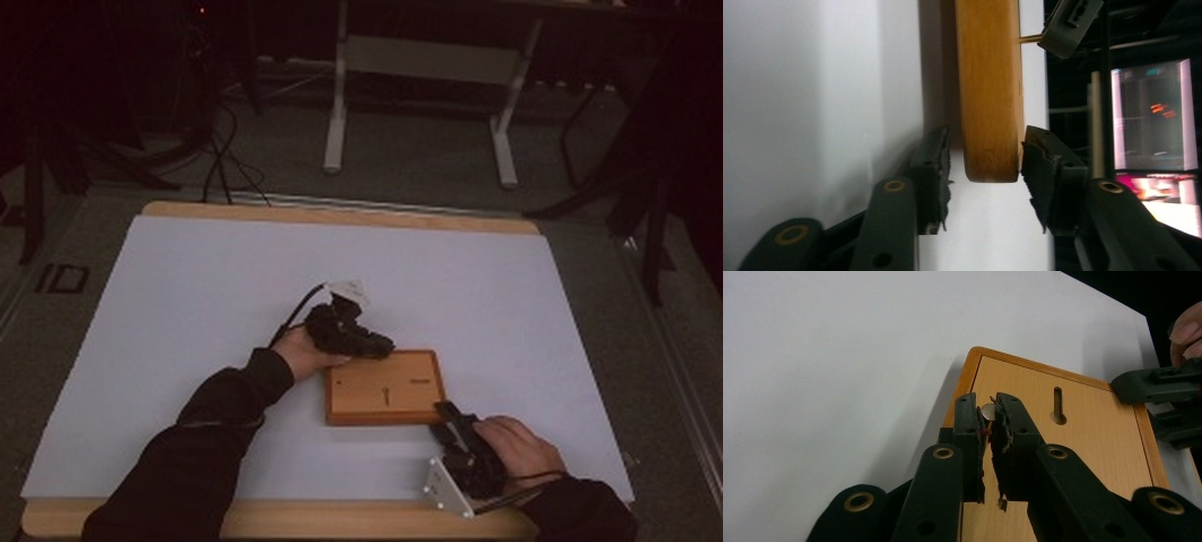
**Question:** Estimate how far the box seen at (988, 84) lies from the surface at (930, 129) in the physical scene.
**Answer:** Approximately 0.031 metres.

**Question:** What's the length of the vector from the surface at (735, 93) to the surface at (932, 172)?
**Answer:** Approximately 0.049 metres.

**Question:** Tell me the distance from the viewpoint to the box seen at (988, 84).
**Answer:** Approximately 0.090 metres.

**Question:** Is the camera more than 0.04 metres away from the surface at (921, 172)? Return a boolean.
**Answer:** True

